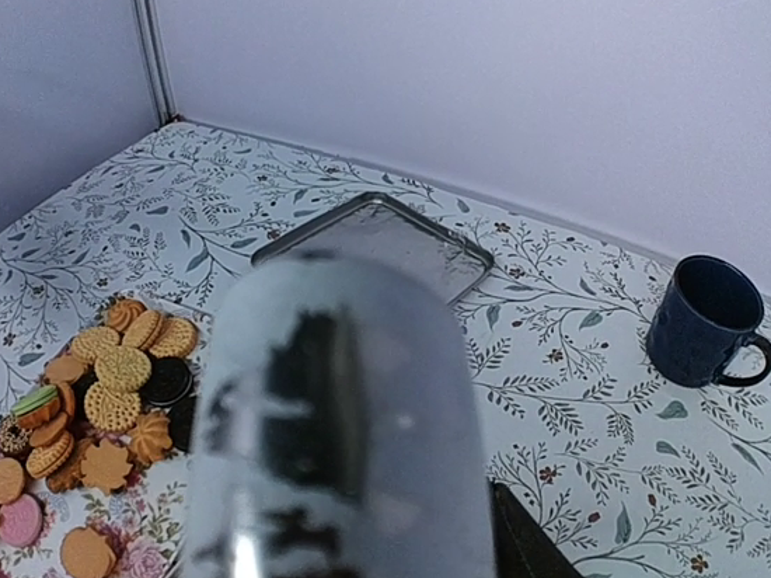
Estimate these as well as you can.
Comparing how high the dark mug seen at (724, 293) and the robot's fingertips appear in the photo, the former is higher.
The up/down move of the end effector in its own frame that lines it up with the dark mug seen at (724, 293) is 3.5 in down.
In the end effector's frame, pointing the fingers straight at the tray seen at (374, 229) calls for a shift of 0.3 in left and 4.0 in down.
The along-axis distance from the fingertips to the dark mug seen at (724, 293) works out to 9.6 in.
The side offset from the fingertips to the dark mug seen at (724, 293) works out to 12.1 in right.
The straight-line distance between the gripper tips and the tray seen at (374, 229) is 17.3 in.
